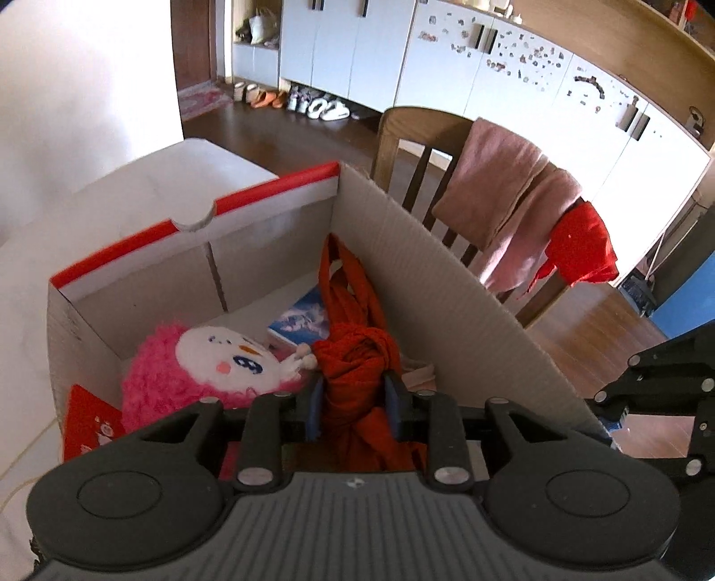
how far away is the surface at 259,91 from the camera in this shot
203.6 cm
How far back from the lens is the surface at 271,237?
22.9 cm
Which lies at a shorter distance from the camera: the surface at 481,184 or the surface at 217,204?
the surface at 217,204
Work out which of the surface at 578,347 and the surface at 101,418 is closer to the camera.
the surface at 101,418
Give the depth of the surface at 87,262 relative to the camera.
14.0 cm
